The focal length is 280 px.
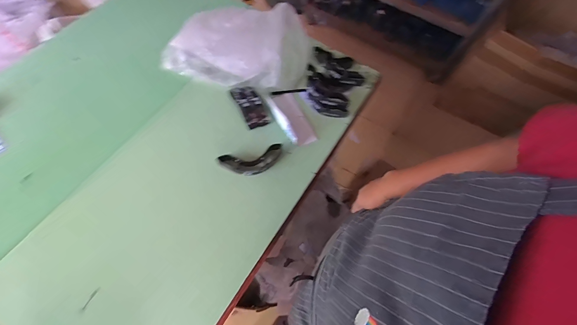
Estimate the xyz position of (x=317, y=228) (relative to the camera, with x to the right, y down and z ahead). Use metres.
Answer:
(0.105, 0.243, 1.023)

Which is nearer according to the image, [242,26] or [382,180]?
[382,180]

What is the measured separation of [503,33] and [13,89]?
1.868 meters

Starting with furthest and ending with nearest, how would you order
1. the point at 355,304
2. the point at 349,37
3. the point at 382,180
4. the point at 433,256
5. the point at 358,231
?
1. the point at 349,37
2. the point at 382,180
3. the point at 358,231
4. the point at 355,304
5. the point at 433,256

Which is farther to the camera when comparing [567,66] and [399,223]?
[567,66]

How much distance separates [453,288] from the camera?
0.191 m

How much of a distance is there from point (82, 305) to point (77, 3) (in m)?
2.134

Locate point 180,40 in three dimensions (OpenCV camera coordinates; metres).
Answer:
(-0.366, -0.411, 0.944)

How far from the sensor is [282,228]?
0.821 m

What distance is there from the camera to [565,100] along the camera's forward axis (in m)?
1.300

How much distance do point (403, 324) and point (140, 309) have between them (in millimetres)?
678

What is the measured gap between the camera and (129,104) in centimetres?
88.3

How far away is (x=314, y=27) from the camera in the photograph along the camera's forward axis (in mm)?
2192

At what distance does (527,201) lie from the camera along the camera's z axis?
0.650ft

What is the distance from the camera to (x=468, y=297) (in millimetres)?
181

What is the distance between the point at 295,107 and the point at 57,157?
2.343ft

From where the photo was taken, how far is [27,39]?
161.2 centimetres

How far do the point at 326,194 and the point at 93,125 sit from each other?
0.804m

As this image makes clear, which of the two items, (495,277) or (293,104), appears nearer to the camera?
(495,277)

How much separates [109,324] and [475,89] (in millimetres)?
1880

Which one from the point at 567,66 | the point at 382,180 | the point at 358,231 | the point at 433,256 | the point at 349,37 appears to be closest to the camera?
the point at 433,256

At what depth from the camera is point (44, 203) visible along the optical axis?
0.767 m

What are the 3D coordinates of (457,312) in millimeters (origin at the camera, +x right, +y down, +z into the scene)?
(110, 98, 182)
